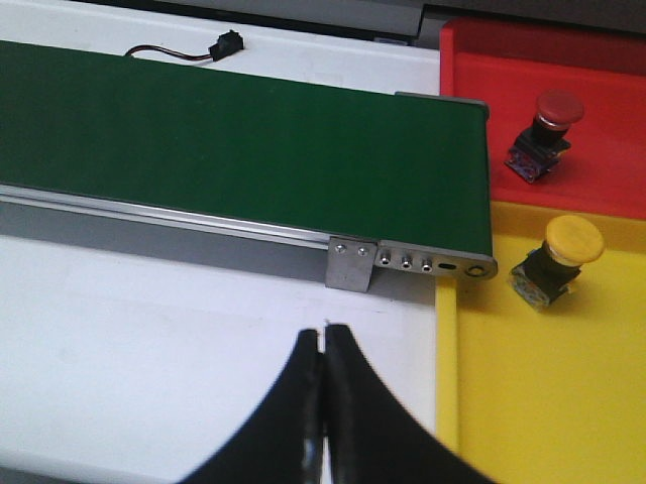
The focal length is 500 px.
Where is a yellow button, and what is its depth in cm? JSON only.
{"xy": [575, 241], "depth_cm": 33.0}
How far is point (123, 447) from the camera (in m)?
0.321
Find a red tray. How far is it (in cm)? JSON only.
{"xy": [497, 63], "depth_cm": 55.6}
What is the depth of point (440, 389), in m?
0.321
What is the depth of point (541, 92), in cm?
53.1
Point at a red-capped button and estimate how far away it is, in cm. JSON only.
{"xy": [559, 106], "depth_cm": 40.3}
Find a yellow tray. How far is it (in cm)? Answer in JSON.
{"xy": [541, 402], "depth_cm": 34.2}
